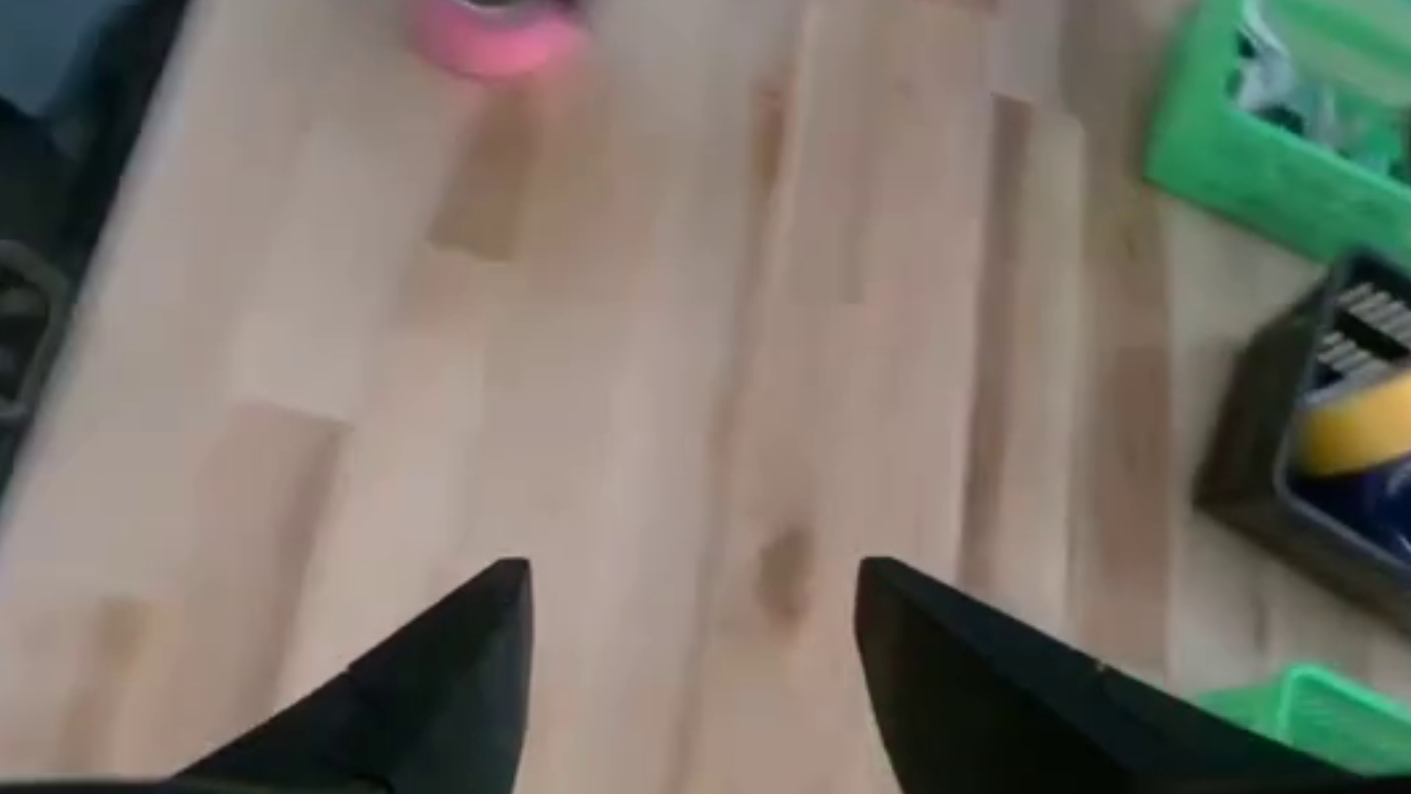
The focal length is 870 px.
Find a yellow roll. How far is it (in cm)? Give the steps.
Pixel: (1388, 416)
Opposite edges: (1369, 382), (1402, 458)
Apparent size = √((1402 − 1369)² + (458 − 382)²) = 83 px
Actual size ≈ 2.8 cm
Distance from the camera = focal length × actual size / apparent size = 870 × 2.8 / 83 = 29.3 cm
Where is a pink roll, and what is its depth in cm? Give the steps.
Pixel: (499, 19)
Opposite edges: (411, 22), (581, 22)
Apparent size = 581 − 411 = 170 px
Actual size ≈ 6.6 cm
Distance from the camera = focal length × actual size / apparent size = 870 × 6.6 / 170 = 33.8 cm
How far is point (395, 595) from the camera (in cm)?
28.3
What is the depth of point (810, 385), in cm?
32.4
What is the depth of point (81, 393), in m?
0.281
